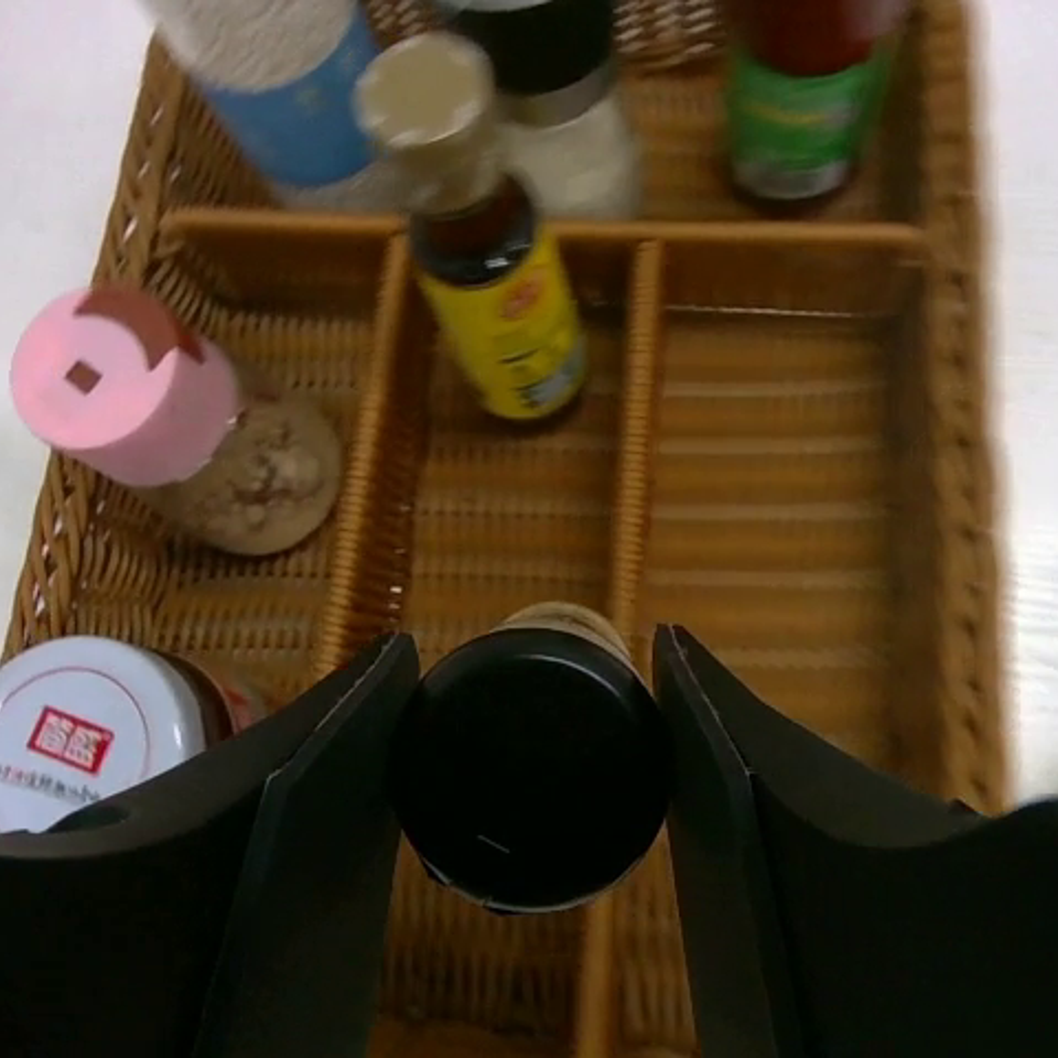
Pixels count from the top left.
Q1. How far should the jaws open to grab the black-capped bottle located at column 527, row 768? (Unit: m) Number only.
A1. 0.037

Q2. which of the yellow-label bottle located at column 497, row 309 and the black-capped bottle located at column 527, row 768 does the camera see from farther away
A2. yellow-label bottle

Q3. From this vantage point, how far off is the pink-lidded bottle located at column 131, row 386? (Unit: m) Number only.
A3. 0.223

Q4. Give me the depth of the wicker tray. (Unit: m) Number only.
A4. 0.251

